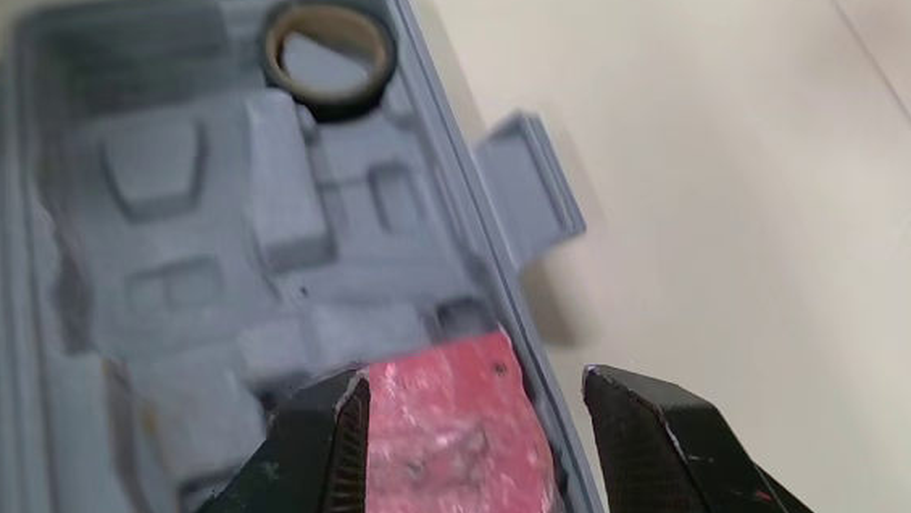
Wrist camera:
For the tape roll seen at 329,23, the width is 39 mm.
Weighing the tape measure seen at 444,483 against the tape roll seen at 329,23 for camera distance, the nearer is the tape measure.
